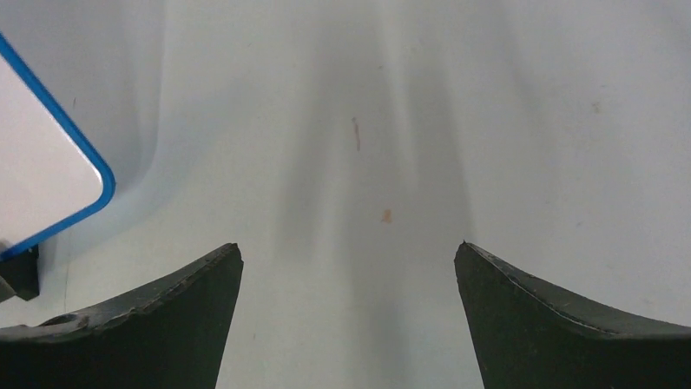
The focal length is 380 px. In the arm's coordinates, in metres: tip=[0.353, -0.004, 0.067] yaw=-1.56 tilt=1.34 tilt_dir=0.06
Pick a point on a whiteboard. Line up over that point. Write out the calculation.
Whiteboard: pixel (46, 177)
Where the gripper would land: (369, 286)
Gap right in the image ≈ -0.184 m
Gap up in the image ≈ 0.061 m
Image right, in the arm's axes = (cos(yaw), sin(yaw)) = (cos(-1.56), sin(-1.56)) = (0.011, -1.000)
Image up, in the arm's axes = (-sin(yaw), cos(yaw)) = (1.000, 0.011)
Move = gap right × image right + gap up × image up = -0.184 × (0.011, -1.000) + 0.061 × (1.000, 0.011) = (0.059, 0.185) m
Goal = tip + move = (0.353, -0.004) + (0.059, 0.185) = (0.412, 0.181) m
Length of the move = √(0.059² + 0.185²) = 0.194 m
Lined up to begin with (within 0.02 m)? 0.194 ≥ 0.02, so no
